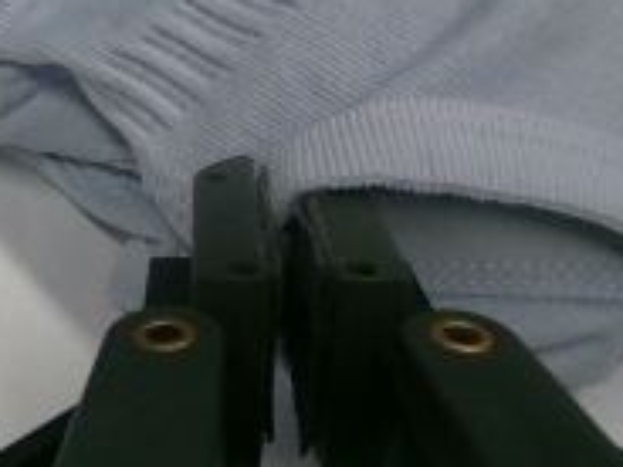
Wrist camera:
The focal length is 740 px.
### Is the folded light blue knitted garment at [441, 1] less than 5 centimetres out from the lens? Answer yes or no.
No

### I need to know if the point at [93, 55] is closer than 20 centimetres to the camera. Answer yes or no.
Yes

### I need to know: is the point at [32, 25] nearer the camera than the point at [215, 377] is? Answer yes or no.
No

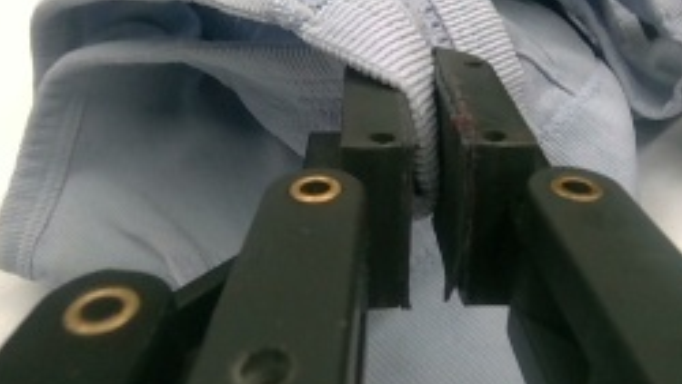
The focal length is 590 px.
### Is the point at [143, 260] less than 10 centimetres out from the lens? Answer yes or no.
No

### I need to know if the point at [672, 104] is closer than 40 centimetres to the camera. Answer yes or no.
Yes

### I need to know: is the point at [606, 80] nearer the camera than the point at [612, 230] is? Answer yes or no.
No

